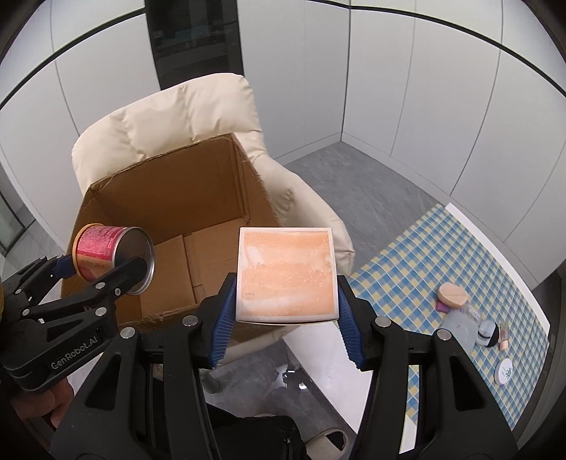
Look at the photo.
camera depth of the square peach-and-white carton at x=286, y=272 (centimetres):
10.5
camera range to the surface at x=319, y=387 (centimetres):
24.7
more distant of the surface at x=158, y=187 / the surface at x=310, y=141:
surface at x=310, y=141
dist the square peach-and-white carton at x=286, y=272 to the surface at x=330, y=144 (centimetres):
157.2
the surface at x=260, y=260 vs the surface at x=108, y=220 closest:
surface at x=260, y=260
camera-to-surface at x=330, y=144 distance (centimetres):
151.5
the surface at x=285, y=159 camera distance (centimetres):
133.2
